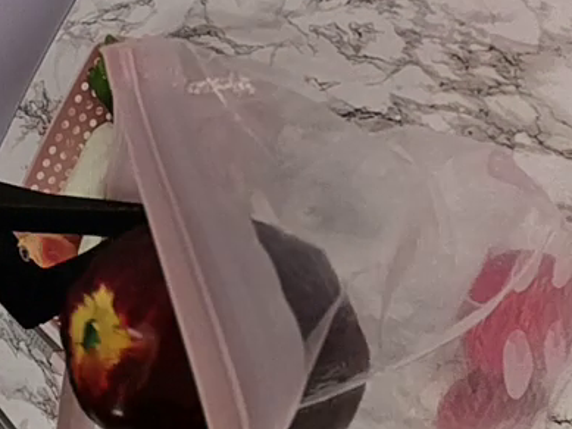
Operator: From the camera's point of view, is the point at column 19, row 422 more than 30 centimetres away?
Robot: yep
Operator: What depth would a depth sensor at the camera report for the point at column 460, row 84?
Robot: around 39.8 centimetres
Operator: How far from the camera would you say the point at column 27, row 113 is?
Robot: around 63.0 centimetres
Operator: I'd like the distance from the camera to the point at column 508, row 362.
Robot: around 27.9 centimetres
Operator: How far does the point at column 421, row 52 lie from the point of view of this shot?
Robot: around 41.8 centimetres
